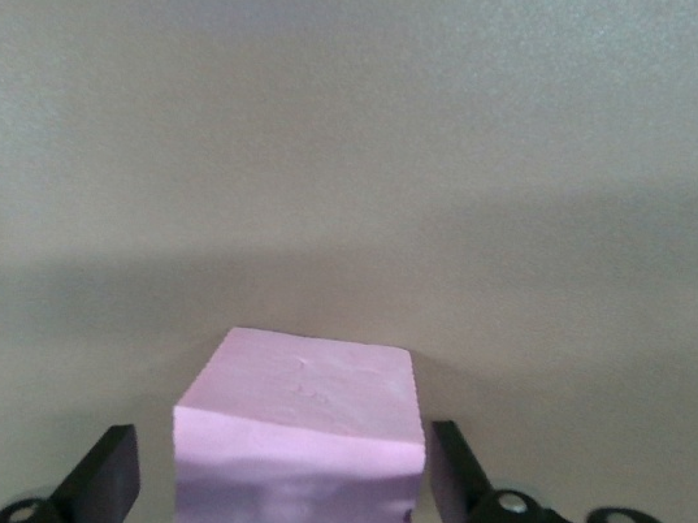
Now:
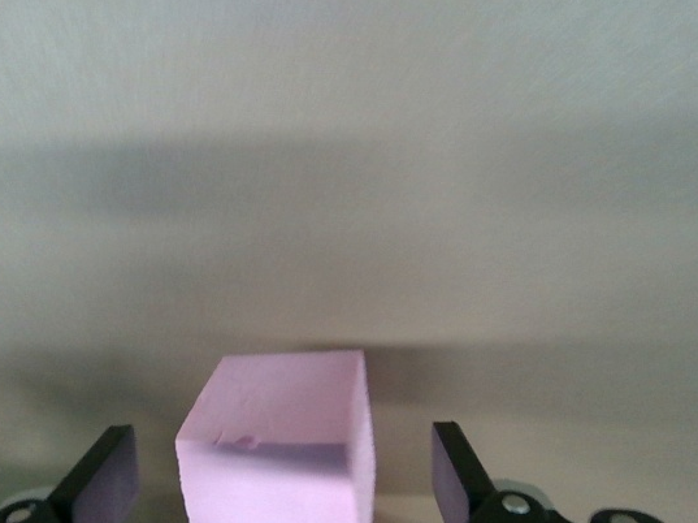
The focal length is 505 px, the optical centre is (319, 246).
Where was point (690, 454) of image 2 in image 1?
out of view
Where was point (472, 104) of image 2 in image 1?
out of view
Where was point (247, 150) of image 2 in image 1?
out of view
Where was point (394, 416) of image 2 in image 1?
[436, 68]
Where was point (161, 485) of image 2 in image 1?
[122, 267]
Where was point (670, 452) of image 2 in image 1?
out of view
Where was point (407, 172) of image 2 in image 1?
out of view
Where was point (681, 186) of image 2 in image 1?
out of view
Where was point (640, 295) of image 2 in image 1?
out of view
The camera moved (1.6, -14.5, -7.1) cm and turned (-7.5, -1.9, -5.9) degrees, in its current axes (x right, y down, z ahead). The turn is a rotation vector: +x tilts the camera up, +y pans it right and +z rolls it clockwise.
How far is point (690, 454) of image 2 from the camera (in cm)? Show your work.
Match in image 1: out of view, so can't triangulate
Depth ≈ 19.9 cm
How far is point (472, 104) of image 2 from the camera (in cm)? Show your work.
Match in image 1: out of view, so can't triangulate
Depth ≈ 17.7 cm
